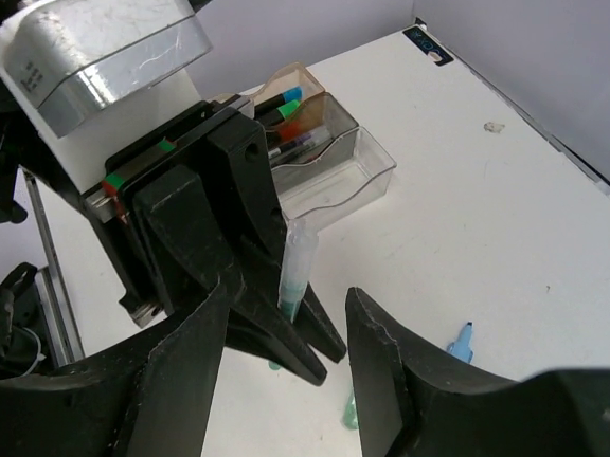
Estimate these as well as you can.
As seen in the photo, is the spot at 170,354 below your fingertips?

yes

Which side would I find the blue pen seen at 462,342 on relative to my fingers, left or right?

right

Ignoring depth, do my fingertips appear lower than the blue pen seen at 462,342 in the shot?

no

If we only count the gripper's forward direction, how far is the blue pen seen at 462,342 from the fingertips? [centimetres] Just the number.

13.5

